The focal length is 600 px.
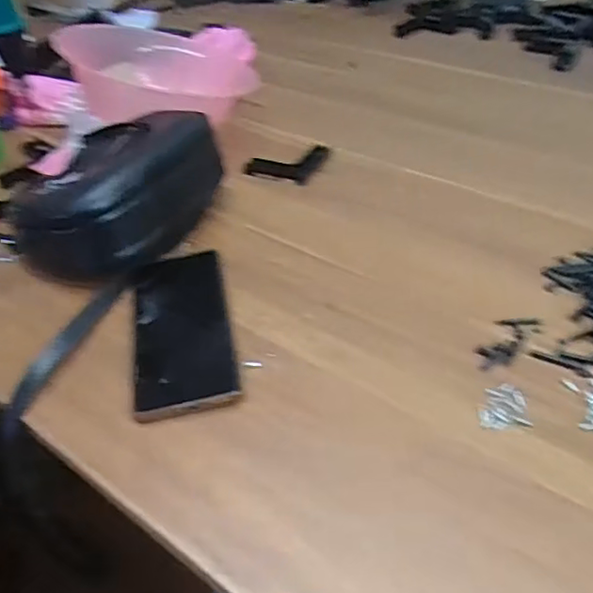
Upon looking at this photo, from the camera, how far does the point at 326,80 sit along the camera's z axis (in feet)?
2.669

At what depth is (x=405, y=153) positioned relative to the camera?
2.138ft

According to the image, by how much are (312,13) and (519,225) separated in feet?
2.130

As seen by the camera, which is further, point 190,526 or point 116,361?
point 116,361

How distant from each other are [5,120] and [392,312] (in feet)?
1.773

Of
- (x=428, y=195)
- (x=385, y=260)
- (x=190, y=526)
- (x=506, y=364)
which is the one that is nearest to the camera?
(x=190, y=526)

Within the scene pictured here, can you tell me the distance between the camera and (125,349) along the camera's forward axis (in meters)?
0.448

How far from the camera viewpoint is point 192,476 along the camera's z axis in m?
0.365

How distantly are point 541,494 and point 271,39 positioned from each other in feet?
2.604

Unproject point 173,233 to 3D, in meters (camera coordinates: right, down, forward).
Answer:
(-0.110, -0.056, 0.536)

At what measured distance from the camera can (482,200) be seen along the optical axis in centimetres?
58.6

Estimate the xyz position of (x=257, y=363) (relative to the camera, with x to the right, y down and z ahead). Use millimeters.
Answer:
(-28, 48, 429)

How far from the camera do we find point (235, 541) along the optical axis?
333mm

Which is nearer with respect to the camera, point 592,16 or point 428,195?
point 428,195

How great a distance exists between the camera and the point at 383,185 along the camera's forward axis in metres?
0.599

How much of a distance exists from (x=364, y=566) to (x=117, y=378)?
216 millimetres

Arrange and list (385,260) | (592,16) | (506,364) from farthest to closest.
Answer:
1. (592,16)
2. (385,260)
3. (506,364)

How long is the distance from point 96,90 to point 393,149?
1.075 feet

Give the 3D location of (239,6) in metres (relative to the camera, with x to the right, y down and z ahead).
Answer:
(-0.103, -0.525, 1.079)

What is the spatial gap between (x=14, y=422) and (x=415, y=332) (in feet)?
0.953

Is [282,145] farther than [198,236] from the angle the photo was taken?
Yes

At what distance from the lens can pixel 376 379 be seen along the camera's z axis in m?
0.413

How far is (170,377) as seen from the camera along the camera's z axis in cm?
82.5
